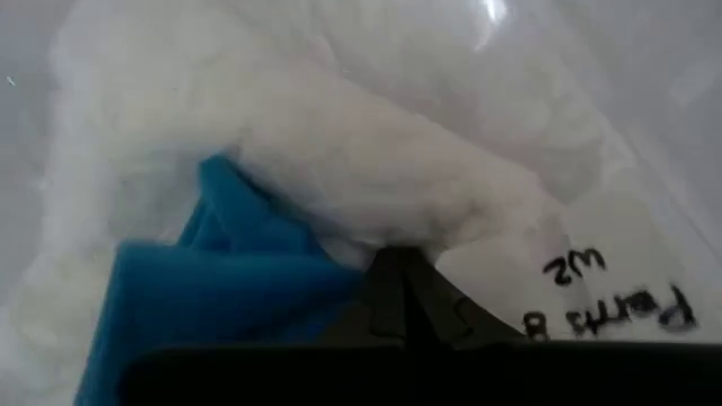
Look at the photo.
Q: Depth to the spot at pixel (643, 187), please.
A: approximately 112 mm
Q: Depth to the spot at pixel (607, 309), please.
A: approximately 111 mm
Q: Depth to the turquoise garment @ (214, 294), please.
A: approximately 98 mm
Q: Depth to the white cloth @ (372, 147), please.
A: approximately 107 mm
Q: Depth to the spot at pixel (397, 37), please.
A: approximately 113 mm
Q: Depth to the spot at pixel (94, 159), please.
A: approximately 127 mm
